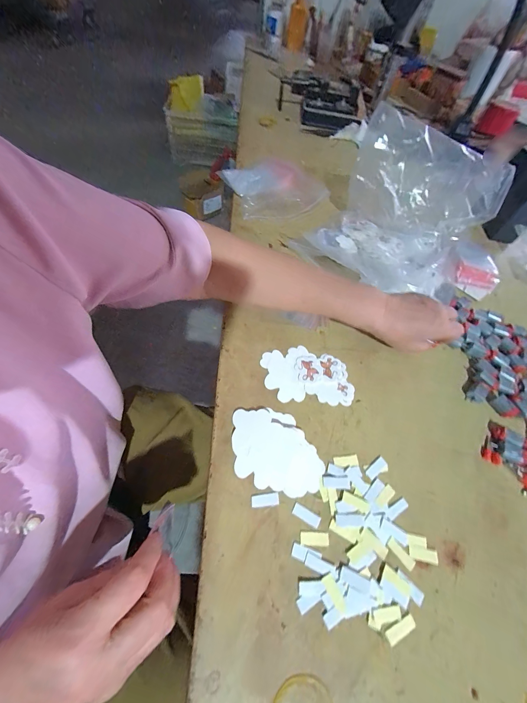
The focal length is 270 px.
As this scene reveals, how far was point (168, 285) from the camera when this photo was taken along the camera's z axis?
0.300 m

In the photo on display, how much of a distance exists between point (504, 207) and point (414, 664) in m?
0.760

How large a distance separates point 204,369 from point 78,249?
0.998m

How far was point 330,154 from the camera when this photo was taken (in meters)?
0.764

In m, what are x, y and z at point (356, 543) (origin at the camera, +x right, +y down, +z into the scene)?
(0.091, 0.189, 0.260)

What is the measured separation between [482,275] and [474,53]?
1.507m

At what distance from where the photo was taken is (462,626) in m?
0.237

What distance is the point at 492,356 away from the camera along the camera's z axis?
0.390 metres

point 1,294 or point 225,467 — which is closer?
point 1,294

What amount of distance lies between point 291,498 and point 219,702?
0.150m

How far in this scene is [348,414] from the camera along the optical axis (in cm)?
33.3

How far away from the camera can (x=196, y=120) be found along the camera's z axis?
1.652 m

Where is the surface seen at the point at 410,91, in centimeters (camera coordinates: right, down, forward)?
(58.4, -103.6, 105.6)

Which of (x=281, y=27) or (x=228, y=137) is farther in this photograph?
(x=228, y=137)

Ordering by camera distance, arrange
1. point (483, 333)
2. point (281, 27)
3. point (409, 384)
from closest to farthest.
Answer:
point (409, 384), point (483, 333), point (281, 27)

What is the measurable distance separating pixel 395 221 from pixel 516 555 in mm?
519

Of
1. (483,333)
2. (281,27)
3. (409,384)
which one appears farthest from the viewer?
(281,27)

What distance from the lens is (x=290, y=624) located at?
0.746ft

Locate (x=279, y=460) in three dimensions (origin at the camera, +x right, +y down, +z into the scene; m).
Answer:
(0.017, 0.120, 0.291)

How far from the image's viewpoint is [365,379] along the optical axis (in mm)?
370

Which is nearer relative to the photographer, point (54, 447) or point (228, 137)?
point (54, 447)

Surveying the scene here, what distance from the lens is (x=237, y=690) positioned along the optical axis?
204mm

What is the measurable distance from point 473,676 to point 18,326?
0.465 metres
